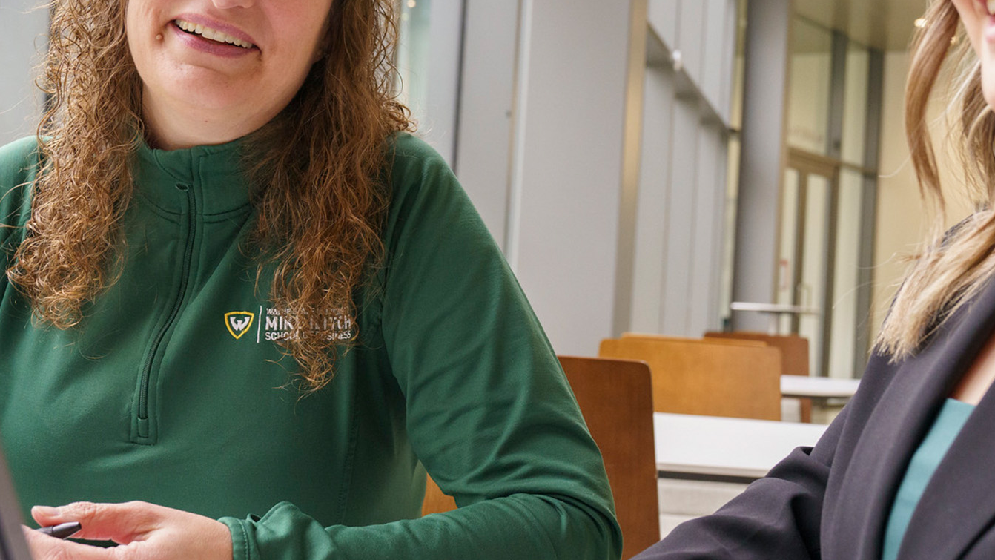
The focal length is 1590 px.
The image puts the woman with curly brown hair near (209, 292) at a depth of 107 cm.
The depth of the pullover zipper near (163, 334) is 106 cm.
